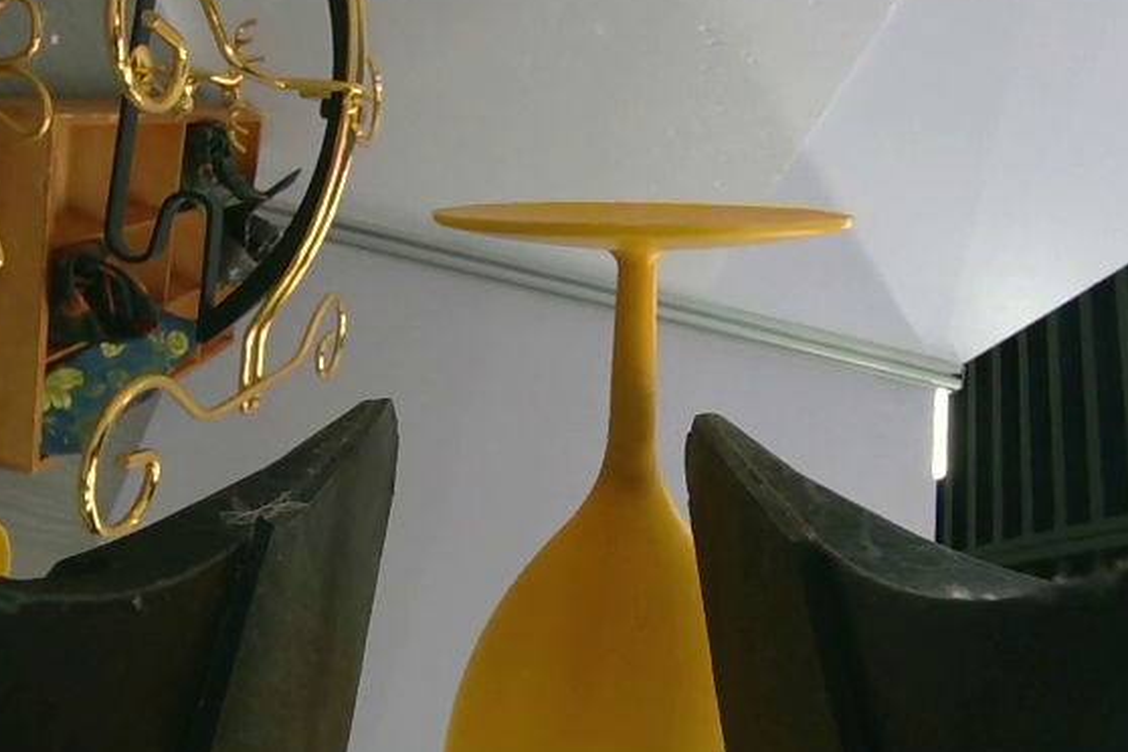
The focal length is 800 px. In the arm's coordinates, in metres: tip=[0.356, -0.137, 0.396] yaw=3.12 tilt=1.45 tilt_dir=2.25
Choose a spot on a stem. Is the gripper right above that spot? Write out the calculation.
Stem: at (633, 415)
Where the gripper would land: (537, 417)
Error right in the picture ≈ 0.004 m
Error up in the picture ≈ -0.002 m
Picture right, in the arm's axes = (cos(yaw), sin(yaw)) = (cos(3.12), sin(3.12)) = (-1.000, 0.022)
Picture up, in the arm's axes = (-sin(yaw), cos(yaw)) = (-0.022, -1.000)
Move = error right × picture right + error up × picture up = 0.004 × (-1.000, 0.022) + (-0.002) × (-0.022, -1.000) = (-0.004, 0.002) m
New position = tip + move = (0.356, -0.137) + (-0.004, 0.002) = (0.352, -0.135) m
Length of the move = √((-0.004)² + 0.002²) = 0.004 m
Lined up (within 0.02 m)? 0.004 < 0.02, so yes
